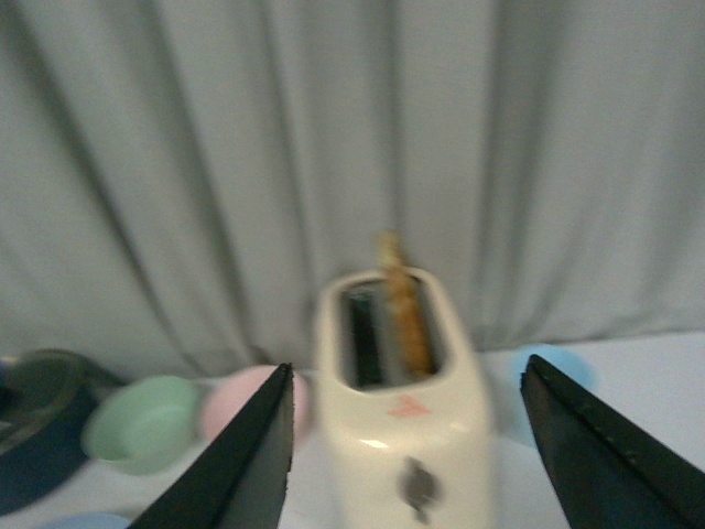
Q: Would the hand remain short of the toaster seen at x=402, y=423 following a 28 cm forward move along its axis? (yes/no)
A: no
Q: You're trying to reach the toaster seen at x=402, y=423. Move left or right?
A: right
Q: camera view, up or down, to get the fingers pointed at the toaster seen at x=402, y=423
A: down
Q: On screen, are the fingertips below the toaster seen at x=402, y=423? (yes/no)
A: no
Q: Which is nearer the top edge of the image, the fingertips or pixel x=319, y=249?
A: pixel x=319, y=249
